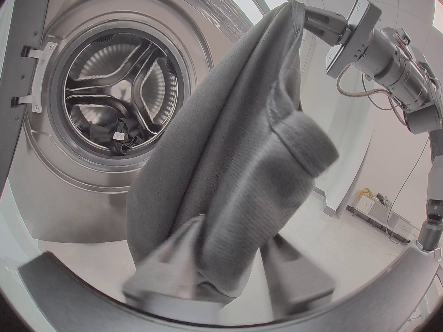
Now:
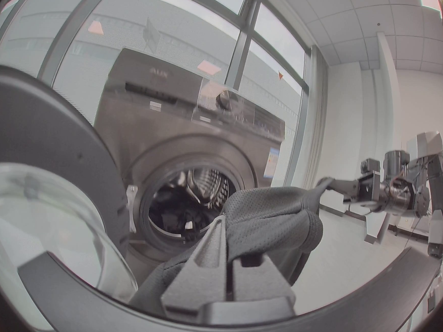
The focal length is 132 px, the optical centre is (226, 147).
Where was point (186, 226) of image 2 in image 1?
[115, 136]
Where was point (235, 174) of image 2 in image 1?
[184, 58]
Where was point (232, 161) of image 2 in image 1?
[183, 39]
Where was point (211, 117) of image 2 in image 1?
out of view
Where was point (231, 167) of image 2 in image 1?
[181, 47]
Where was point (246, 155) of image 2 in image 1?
[203, 38]
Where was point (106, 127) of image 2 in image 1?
out of view
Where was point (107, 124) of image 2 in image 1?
out of view
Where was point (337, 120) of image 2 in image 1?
[313, 93]
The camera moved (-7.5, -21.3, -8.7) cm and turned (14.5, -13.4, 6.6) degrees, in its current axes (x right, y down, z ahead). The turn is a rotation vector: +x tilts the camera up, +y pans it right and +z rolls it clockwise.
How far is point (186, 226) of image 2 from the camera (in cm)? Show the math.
Match in image 1: (115, 136)
Lens distortion: too large to triangulate
Depth ≈ 43.9 cm
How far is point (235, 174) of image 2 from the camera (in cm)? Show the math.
Match in image 1: (184, 58)
Lens distortion: too large to triangulate
Depth ≈ 41.4 cm
